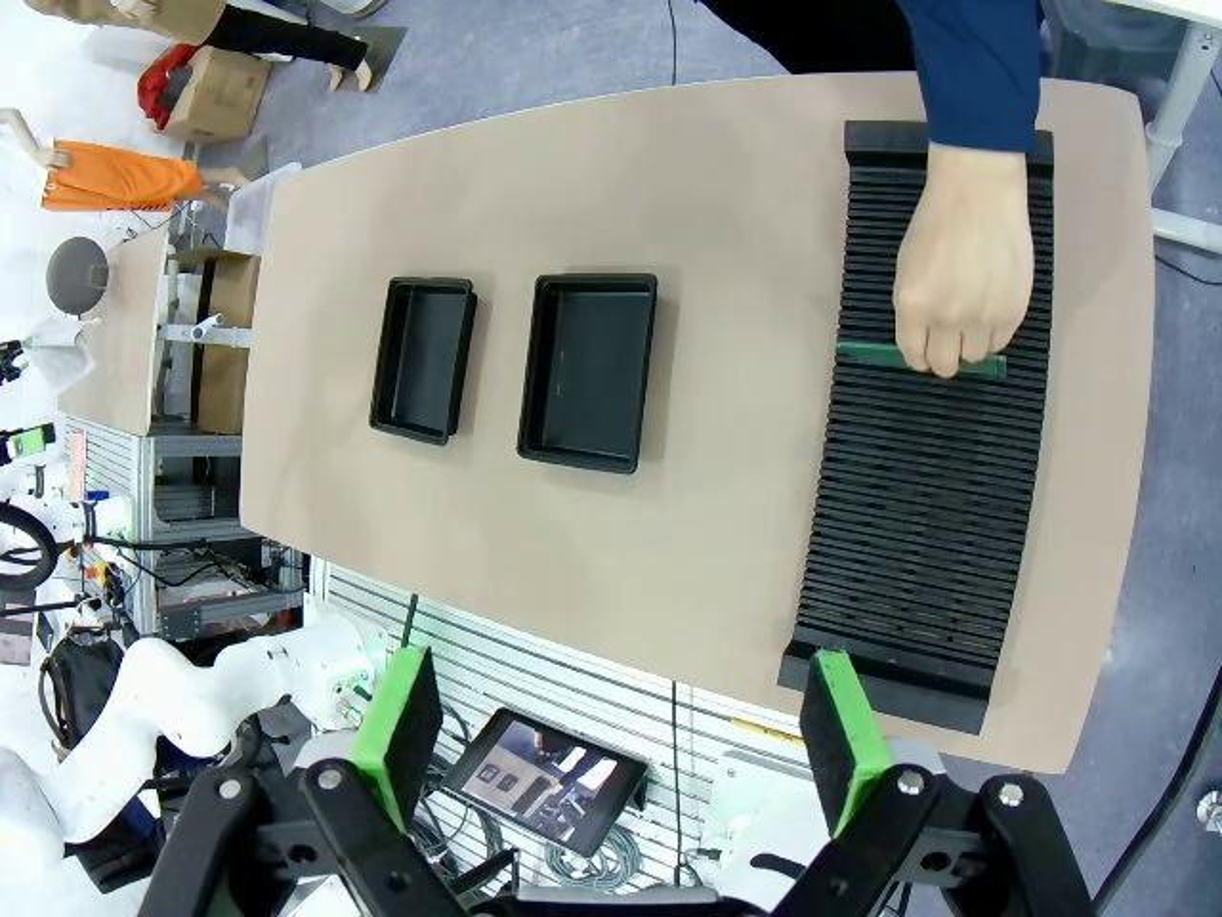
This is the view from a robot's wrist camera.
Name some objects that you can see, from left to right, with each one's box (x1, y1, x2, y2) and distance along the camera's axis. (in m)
black backpack: [38, 629, 122, 751]; 1.540 m
orange cloth: [42, 141, 204, 212]; 1.917 m
red bag: [137, 44, 199, 130]; 2.288 m
cardboard box: [164, 48, 271, 143]; 2.357 m
cardboard box: [176, 248, 260, 434]; 2.013 m
black plastic tray: [370, 279, 477, 445]; 0.801 m
black tablet: [443, 709, 647, 856]; 0.798 m
black plastic tray: [517, 275, 657, 474]; 0.692 m
black slotted rack: [781, 122, 1052, 732]; 0.507 m

